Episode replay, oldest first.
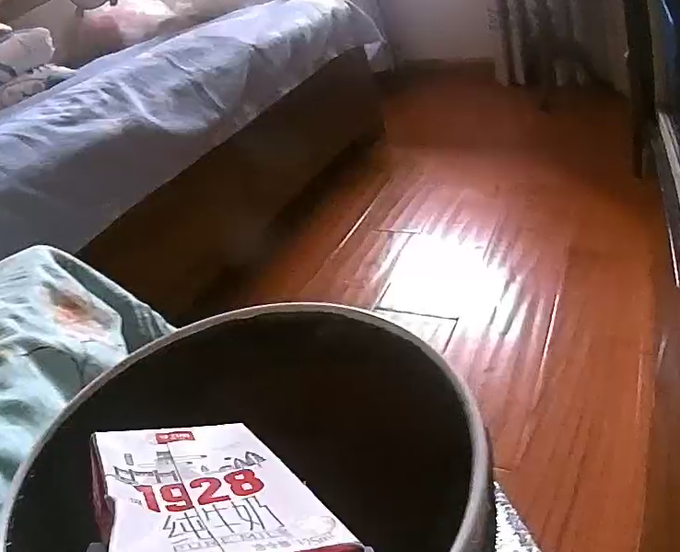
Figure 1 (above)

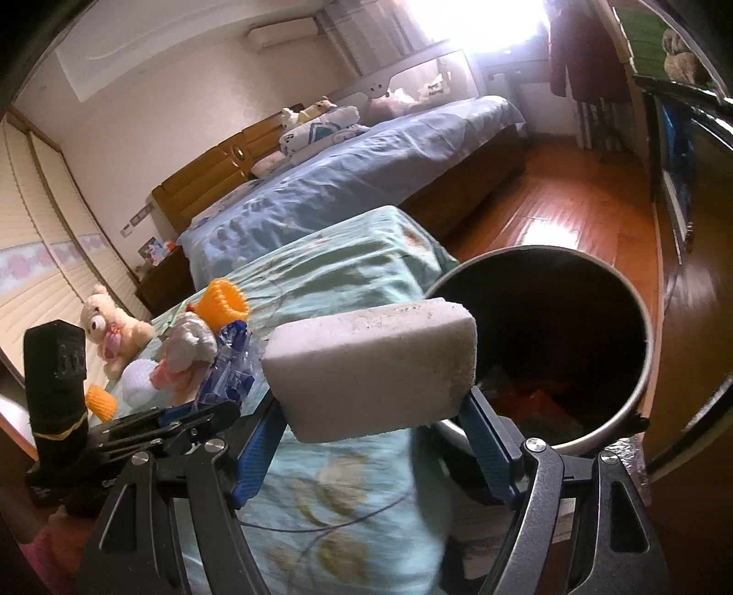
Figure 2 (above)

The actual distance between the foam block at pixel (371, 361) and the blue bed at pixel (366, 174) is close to 76.9 centimeters.
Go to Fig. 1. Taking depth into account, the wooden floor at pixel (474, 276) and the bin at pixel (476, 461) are 95.3 centimeters apart.
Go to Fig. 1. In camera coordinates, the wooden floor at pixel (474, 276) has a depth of 110.1 centimeters.
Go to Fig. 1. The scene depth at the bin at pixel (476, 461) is 17.5 centimeters.
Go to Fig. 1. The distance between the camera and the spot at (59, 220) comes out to 77.0 centimeters.
